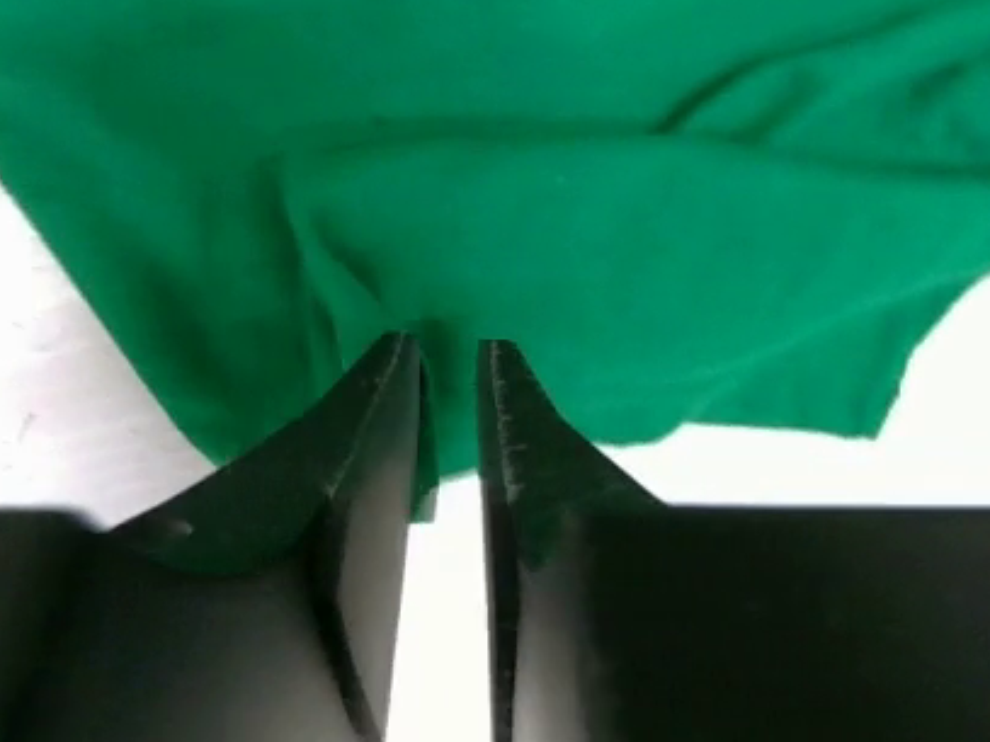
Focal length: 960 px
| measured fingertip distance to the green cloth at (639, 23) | 7.3 centimetres |
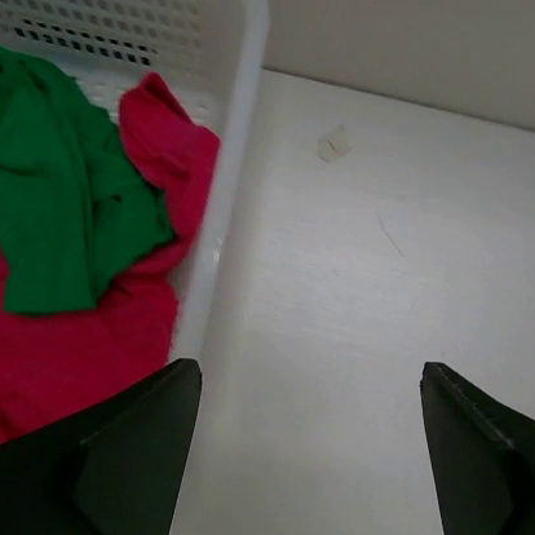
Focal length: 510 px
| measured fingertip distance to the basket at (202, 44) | 31.3 centimetres |
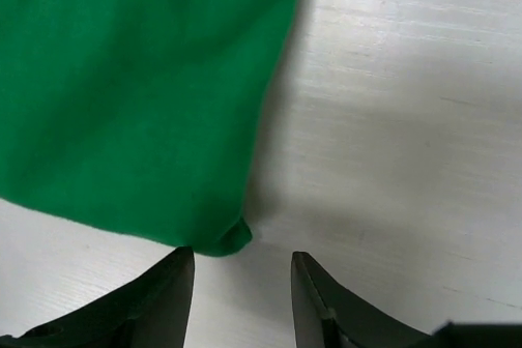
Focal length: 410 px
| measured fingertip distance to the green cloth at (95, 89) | 7.8 centimetres |
